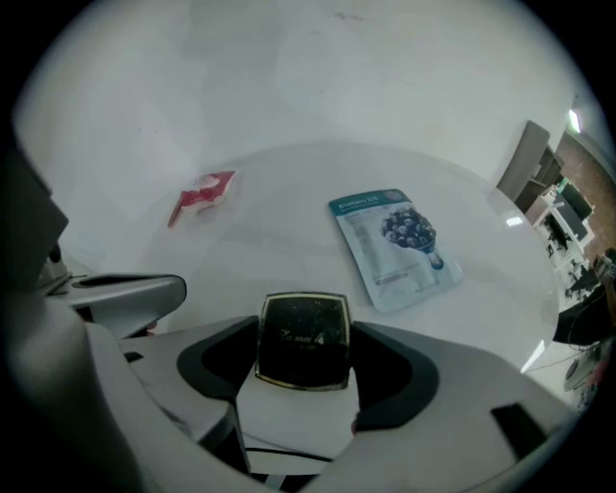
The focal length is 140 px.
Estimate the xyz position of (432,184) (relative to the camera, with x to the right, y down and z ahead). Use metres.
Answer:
(0.217, -0.107, 0.192)

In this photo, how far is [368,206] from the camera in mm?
168

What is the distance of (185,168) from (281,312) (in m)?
0.497

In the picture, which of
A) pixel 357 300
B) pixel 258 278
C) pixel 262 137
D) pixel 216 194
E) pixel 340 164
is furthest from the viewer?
pixel 262 137

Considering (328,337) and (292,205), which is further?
(292,205)

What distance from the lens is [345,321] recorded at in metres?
0.099

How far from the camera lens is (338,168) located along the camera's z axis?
0.239 m

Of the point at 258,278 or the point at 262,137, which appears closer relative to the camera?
the point at 258,278

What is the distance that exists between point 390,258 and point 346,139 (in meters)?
0.350

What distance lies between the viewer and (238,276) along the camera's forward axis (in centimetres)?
14.3

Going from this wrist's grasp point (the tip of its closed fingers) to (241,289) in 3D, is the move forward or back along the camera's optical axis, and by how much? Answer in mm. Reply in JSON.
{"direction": "forward", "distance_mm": 28}

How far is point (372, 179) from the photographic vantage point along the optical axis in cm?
20.9

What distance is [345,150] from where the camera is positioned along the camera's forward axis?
28.4cm

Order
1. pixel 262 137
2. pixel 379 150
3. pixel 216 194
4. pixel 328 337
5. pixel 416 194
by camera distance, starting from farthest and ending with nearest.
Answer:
pixel 262 137 → pixel 379 150 → pixel 216 194 → pixel 416 194 → pixel 328 337

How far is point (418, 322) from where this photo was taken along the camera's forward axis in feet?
0.313

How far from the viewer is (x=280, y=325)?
3.96 inches

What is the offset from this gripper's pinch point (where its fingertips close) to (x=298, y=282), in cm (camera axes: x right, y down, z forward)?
(0.0, -1.9, 2.6)

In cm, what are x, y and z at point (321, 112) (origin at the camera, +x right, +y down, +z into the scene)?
(3.6, -31.7, 26.8)

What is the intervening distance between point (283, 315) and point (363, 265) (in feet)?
0.273

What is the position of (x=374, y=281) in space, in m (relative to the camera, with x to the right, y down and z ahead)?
(0.061, 0.032, 0.120)

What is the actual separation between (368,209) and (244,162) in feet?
1.044

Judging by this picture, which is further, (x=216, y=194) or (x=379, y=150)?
(x=379, y=150)

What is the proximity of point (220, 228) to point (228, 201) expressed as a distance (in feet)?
0.208

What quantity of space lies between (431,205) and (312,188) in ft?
0.587

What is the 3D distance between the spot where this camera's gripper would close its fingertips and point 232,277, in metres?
0.084

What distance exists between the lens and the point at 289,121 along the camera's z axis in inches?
11.14

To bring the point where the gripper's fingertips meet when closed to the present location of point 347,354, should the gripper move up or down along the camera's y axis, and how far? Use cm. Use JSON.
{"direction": "down", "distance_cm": 2.5}
